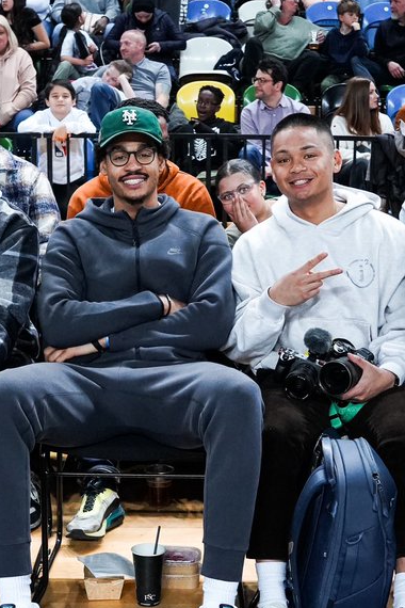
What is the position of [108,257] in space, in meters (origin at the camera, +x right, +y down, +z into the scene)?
(-0.27, -0.13, 3.47)

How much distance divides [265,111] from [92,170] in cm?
132

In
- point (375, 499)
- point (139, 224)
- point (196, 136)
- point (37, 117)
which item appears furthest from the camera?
point (37, 117)

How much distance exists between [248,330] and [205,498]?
588 mm

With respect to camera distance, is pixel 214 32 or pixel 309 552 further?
pixel 214 32

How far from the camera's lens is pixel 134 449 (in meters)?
3.23

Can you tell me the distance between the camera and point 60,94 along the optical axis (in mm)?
6806

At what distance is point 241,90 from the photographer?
863cm

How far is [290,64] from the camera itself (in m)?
9.08

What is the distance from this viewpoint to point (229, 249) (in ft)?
11.5

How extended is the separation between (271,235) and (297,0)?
6.31 m

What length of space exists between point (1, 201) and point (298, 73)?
18.9 ft

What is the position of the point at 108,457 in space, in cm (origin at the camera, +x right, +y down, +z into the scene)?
(-25, 41, 326)

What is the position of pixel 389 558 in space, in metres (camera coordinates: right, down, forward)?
(0.46, 0.62, 2.96)

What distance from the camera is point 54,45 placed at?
8.78 metres

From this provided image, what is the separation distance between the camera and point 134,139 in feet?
11.4

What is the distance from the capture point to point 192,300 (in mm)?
3407

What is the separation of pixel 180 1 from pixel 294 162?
7.01 metres

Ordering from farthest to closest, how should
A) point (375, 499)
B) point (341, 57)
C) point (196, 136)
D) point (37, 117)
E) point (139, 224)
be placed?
point (341, 57) → point (37, 117) → point (196, 136) → point (139, 224) → point (375, 499)

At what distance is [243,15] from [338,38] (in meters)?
1.29

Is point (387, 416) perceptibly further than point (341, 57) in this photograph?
No

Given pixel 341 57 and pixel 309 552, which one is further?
pixel 341 57

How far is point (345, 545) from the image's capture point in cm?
292
